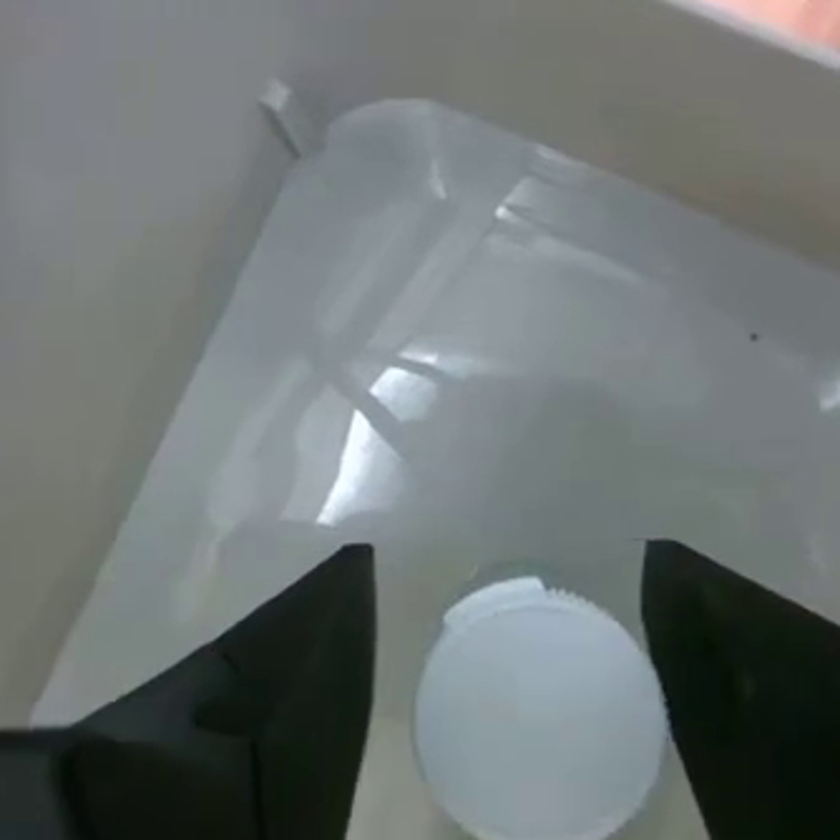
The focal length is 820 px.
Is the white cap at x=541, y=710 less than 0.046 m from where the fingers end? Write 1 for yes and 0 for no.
1

